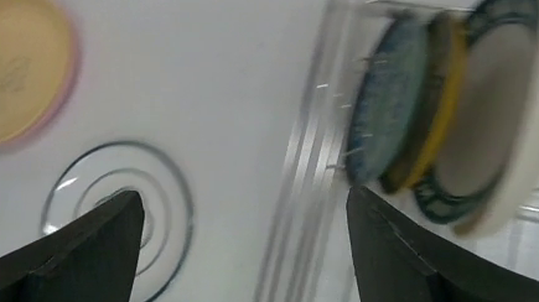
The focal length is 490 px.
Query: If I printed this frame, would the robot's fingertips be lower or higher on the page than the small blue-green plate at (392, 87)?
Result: Lower.
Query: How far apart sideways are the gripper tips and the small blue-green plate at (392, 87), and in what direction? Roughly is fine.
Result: Right 106 mm.
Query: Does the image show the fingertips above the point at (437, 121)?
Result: No.
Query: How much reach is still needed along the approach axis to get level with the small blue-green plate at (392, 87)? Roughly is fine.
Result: 187 mm.
